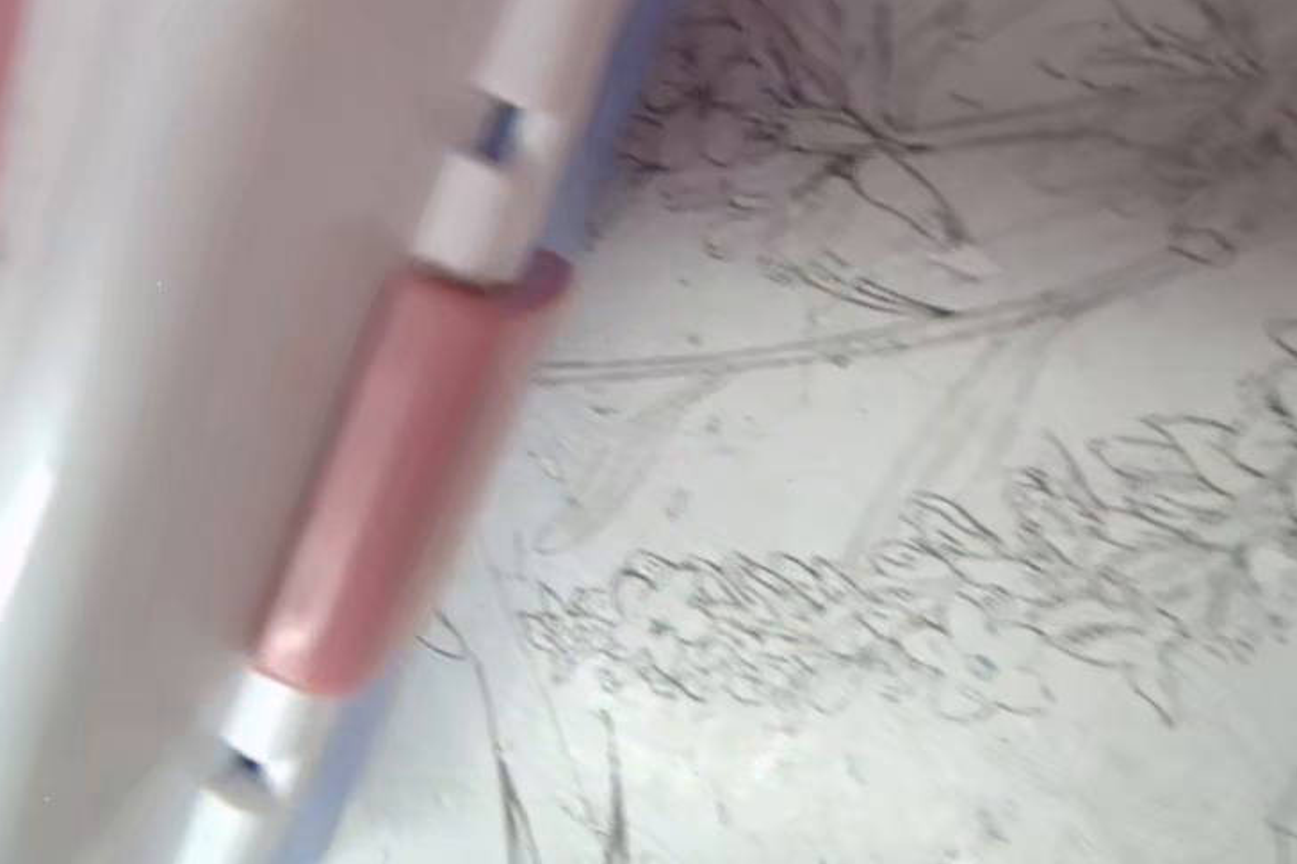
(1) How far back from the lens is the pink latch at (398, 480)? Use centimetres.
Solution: 13.1 centimetres.
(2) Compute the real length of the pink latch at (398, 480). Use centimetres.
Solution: 5.0 centimetres.
